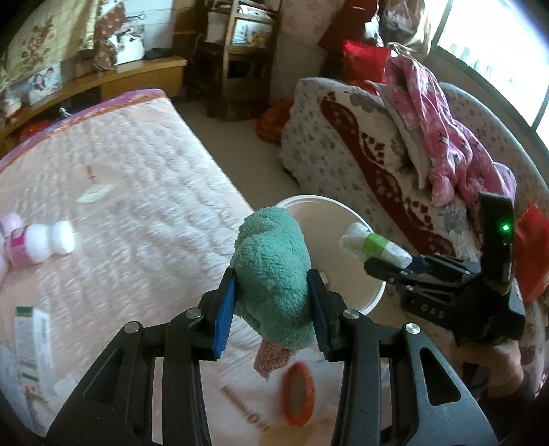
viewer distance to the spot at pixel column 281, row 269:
4.4 in
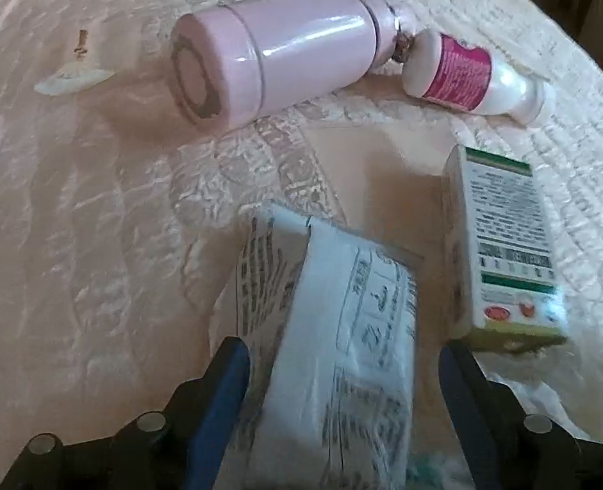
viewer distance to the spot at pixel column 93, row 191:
7.4 in
